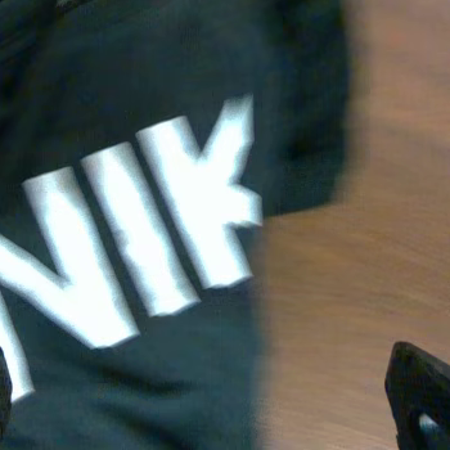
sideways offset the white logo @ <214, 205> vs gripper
0.7 cm right

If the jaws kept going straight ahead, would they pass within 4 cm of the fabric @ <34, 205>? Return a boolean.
False

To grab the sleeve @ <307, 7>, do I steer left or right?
Right

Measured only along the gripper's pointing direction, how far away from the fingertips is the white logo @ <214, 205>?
Approx. 11.9 cm

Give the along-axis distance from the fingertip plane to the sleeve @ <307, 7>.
Approx. 21.1 cm

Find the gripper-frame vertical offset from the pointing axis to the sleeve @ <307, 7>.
7.7 cm up

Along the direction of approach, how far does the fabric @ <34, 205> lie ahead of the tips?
Approx. 10.8 cm

